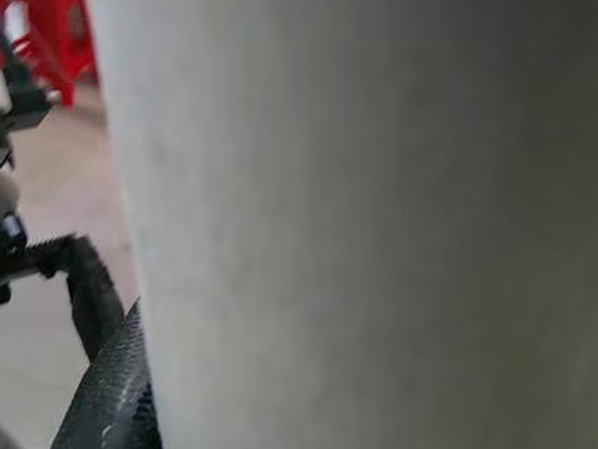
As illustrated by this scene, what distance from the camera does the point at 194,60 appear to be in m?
0.05

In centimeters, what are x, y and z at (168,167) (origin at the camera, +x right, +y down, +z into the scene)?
(-1.3, -0.6, 5.3)

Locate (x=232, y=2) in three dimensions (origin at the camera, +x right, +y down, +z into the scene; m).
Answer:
(-0.006, -0.018, 0.044)

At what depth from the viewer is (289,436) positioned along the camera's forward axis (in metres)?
0.06

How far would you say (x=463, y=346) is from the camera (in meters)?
0.06

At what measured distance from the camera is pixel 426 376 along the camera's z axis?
57 mm

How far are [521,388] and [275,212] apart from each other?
0.102 feet

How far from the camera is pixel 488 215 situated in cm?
4.9

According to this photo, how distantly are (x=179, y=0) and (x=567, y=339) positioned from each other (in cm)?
4.9

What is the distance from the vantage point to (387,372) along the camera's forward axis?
0.06 metres

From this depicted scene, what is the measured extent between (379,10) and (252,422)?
4.5 centimetres

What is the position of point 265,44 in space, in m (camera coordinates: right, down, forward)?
(-0.003, -0.015, 0.045)

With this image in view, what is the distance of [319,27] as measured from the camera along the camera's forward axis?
4.3 centimetres

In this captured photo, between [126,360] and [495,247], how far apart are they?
1.80 inches

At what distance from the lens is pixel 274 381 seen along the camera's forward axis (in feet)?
0.19

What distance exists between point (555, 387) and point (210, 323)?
36 millimetres

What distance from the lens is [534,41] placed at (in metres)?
0.04

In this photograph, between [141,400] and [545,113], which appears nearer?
[545,113]
